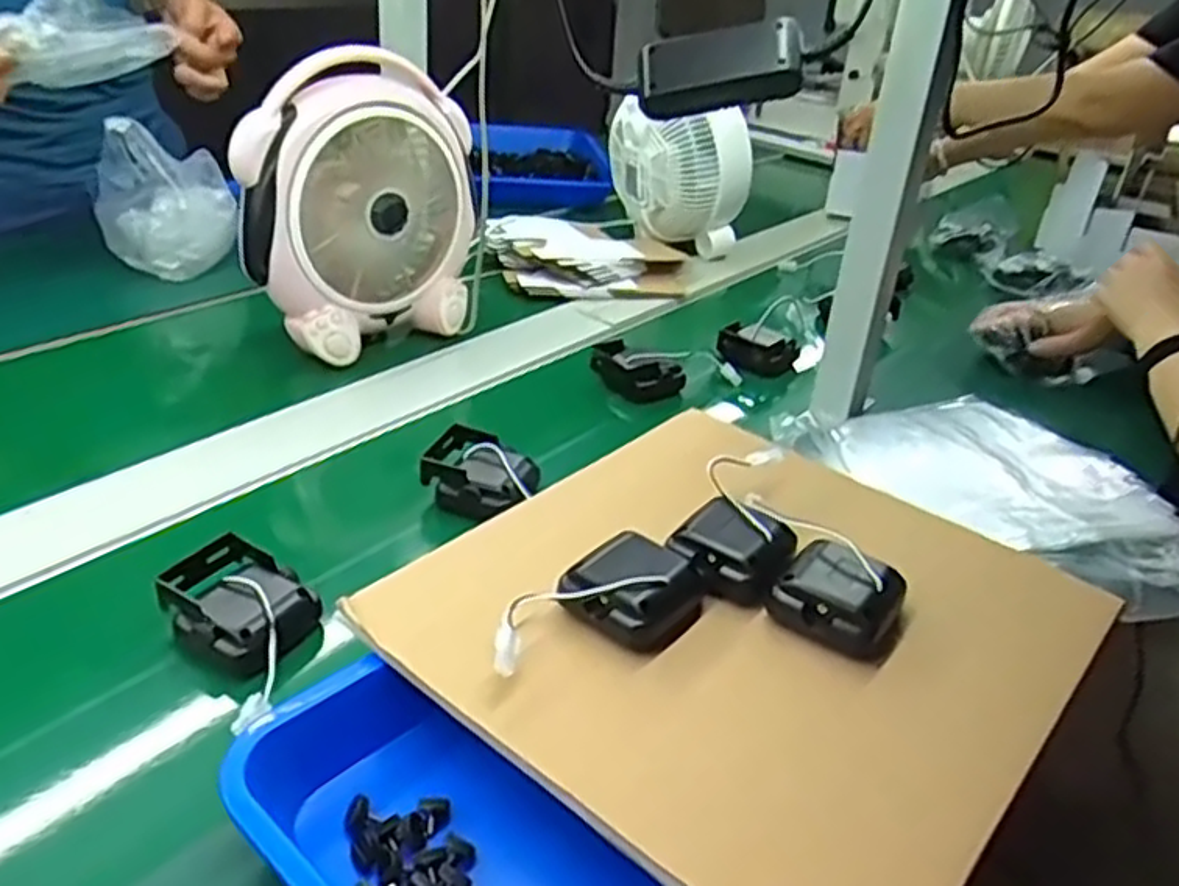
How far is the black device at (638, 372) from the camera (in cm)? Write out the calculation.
Edges: (591, 354), (685, 386)
Actual size ≈ 9.8 cm
Apparent size = √((685 − 591)² + (386 − 354)²) = 99 px
Focal length ≈ 920 px
Depth = focal length × actual size / apparent size = 920 × 9.8 / 99 = 91.1 cm
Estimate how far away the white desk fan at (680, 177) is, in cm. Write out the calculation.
Edges: (708, 112), (708, 260)
Actual size ≈ 20.0 cm
Apparent size = 260 − 112 = 148 px
Depth = focal length × actual size / apparent size = 920 × 20.0 / 148 = 124.3 cm
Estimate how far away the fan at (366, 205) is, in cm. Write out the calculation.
Edges: (348, 44), (346, 367)
Actual size ≈ 31.3 cm
Apparent size = √((348 − 346)² + (367 − 44)²) = 323 px
Depth = focal length × actual size / apparent size = 920 × 31.3 / 323 = 89.2 cm
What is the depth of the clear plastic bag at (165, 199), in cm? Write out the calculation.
Edges: (134, 119), (134, 269)
Actual size ≈ 17.1 cm
Apparent size = 269 − 119 = 150 px
Depth = focal length × actual size / apparent size = 920 × 17.1 / 150 = 104.9 cm
